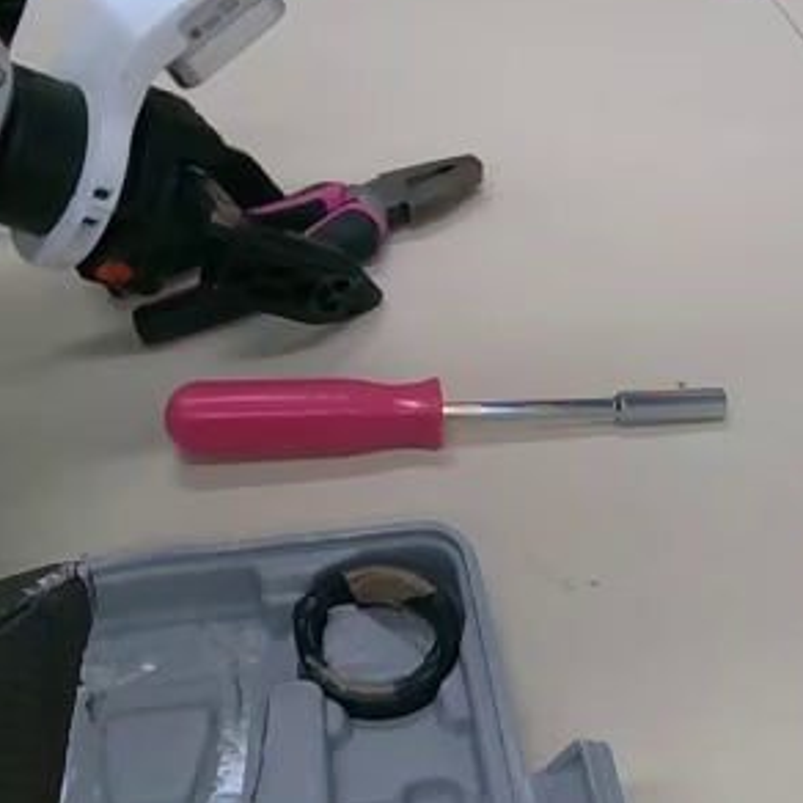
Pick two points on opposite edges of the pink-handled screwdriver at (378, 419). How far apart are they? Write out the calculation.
True span ≈ 18.0 cm
Endpoints: (166, 419), (721, 419)
Span in the image = 721 - 166 = 555 px
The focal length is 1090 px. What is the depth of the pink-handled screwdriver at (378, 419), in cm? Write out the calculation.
Depth = focal length * true span / span in the image = 1090 * 18.0 / 555 = 35.4 cm
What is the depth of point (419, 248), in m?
0.432
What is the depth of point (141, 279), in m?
0.378
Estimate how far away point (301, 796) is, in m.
0.253
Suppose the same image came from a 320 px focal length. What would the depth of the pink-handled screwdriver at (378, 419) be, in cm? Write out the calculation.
Depth = focal length * true span / span in the image = 320 * 18.0 / 555 = 10.4 cm
